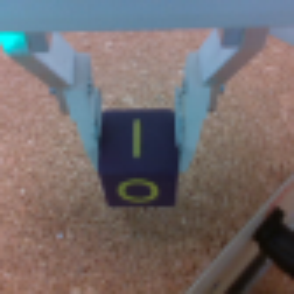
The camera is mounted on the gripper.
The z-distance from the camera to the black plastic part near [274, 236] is 279 millimetres.
